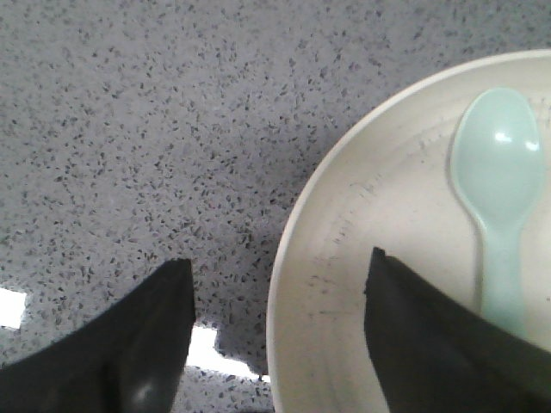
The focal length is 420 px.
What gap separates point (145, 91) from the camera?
0.204m

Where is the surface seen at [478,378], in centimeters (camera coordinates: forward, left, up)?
(6.6, -3.1, -3.0)

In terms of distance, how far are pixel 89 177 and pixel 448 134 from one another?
0.161 metres

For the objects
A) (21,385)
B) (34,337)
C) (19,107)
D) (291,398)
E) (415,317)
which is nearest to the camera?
(21,385)

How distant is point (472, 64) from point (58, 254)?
0.190m

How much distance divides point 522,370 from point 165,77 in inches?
7.28

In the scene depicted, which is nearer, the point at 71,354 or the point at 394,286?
the point at 71,354

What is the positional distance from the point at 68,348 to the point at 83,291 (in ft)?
0.416

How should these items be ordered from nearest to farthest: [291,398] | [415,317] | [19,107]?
1. [415,317]
2. [291,398]
3. [19,107]

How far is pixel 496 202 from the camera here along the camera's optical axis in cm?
16.2

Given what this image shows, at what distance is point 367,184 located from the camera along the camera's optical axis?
17.4 centimetres

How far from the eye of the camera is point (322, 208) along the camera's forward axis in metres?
0.165

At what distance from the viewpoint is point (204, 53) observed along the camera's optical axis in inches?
8.02

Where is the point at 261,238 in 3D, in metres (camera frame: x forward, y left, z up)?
(0.181, 0.006, -0.022)

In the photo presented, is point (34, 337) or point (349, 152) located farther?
point (34, 337)

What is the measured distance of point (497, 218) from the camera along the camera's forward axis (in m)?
0.162

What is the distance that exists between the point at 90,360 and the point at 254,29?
171mm

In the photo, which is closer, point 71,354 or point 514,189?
point 71,354

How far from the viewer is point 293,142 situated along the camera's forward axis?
0.188 metres

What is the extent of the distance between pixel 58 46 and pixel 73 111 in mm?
38

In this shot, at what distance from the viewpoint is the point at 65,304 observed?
0.187 m

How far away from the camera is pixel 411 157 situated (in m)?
0.175

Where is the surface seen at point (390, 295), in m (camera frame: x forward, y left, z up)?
(0.102, -0.027, -0.026)
